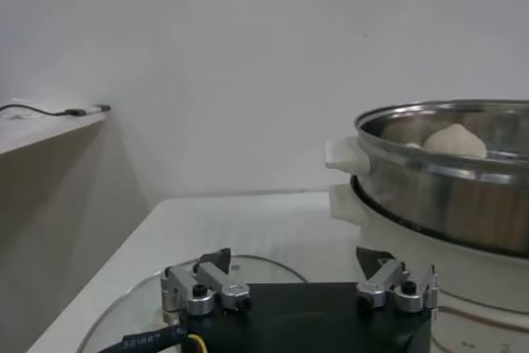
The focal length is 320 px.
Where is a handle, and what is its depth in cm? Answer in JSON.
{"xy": [346, 158], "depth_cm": 32.6}
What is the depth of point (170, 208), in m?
0.691
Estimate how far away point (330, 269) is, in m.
0.466
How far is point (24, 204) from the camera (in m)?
0.778
